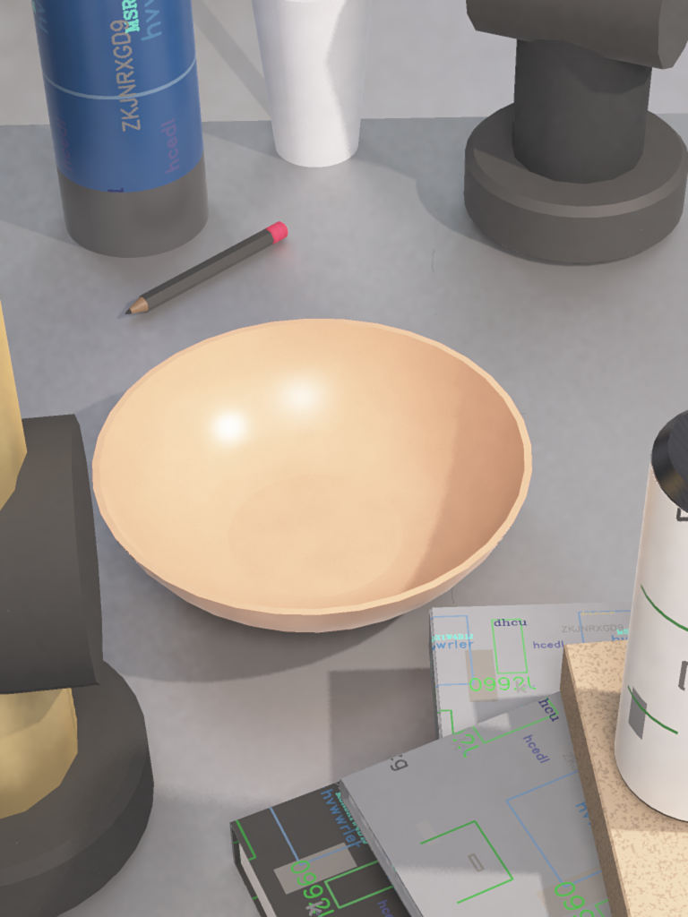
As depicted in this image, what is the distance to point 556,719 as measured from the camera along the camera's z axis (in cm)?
62.4

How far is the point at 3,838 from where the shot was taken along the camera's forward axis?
62.0 centimetres

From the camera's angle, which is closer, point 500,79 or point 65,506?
point 65,506

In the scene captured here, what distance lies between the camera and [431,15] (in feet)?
8.183

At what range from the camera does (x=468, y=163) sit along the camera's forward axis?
0.929 m

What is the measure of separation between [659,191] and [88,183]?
0.285 metres

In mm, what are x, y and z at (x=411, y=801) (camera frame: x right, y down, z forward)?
(22, 113, 599)

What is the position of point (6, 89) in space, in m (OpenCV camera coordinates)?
(-0.442, -0.484, 2.373)

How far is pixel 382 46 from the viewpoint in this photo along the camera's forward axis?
2.435m

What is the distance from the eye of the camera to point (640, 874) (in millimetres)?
547

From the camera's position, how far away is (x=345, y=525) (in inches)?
30.49

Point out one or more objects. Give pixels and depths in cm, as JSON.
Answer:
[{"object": "bowl", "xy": [312, 473], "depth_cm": 79.9}]

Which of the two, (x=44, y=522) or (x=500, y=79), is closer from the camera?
(x=44, y=522)

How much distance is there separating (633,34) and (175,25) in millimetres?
215

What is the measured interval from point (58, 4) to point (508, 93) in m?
1.562

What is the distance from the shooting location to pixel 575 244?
2.964 ft

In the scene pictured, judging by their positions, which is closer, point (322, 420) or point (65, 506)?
point (65, 506)

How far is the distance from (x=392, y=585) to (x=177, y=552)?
0.090m
